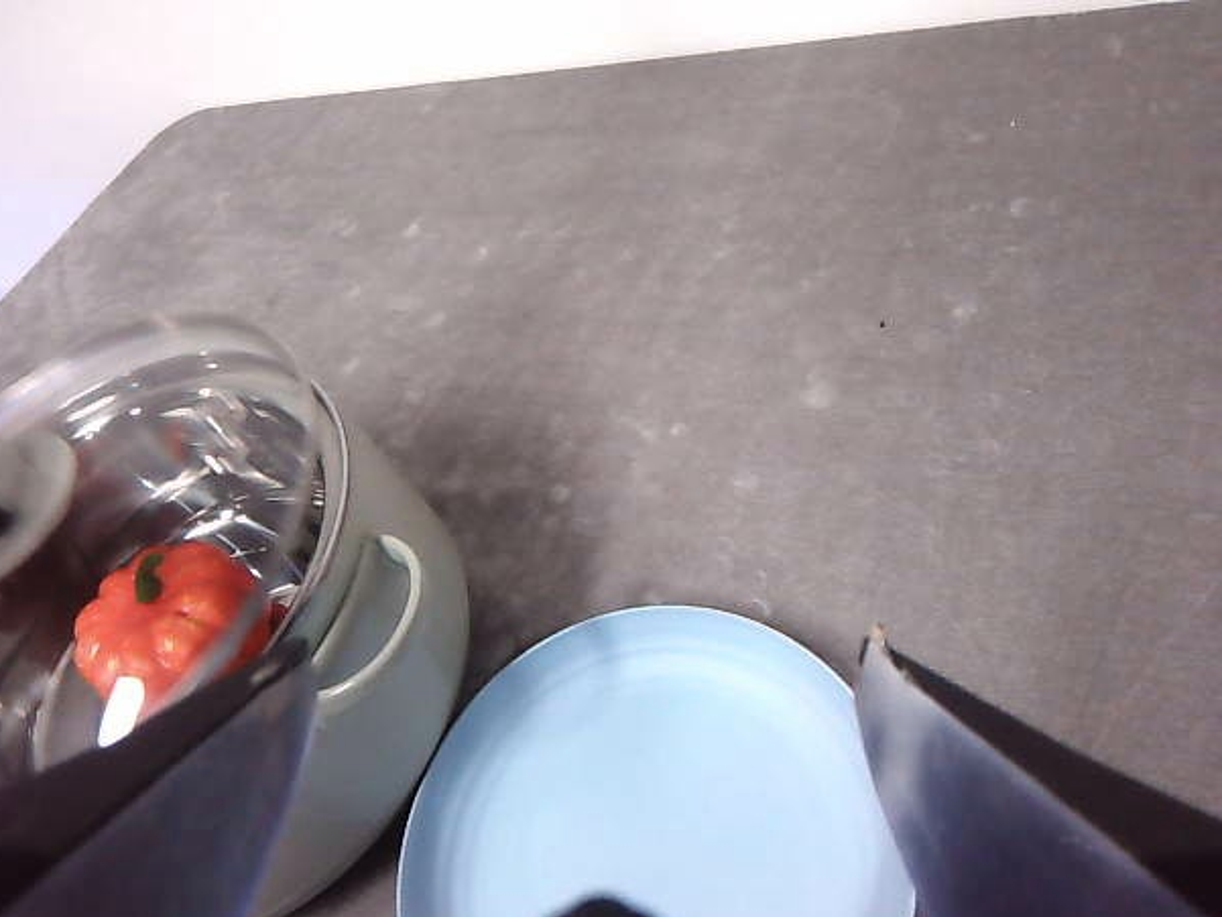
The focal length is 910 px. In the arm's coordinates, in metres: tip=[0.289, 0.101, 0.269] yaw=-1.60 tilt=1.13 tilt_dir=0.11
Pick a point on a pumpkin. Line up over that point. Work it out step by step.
Pumpkin: at (167, 617)
Where the gripper would land: below the picture
Error right in the picture ≈ -0.222 m
Error up in the picture ≈ 0.145 m
Picture right, in the arm's axes = (cos(yaw), sin(yaw)) = (cos(-1.60), sin(-1.60)) = (-0.029, -1.000)
Picture up, in the arm's axes = (-sin(yaw), cos(yaw)) = (1.000, -0.029)
Move = error right × picture right + error up × picture up = -0.222 × (-0.029, -1.000) + 0.145 × (1.000, -0.029) = (0.151, 0.218) m
New position = tip + move = (0.289, 0.101) + (0.151, 0.218) = (0.440, 0.319) m
Length of the move = √(0.151² + 0.218²) = 0.265 m
Already lined up (within 0.02 m)? 0.265 ≥ 0.02, so no
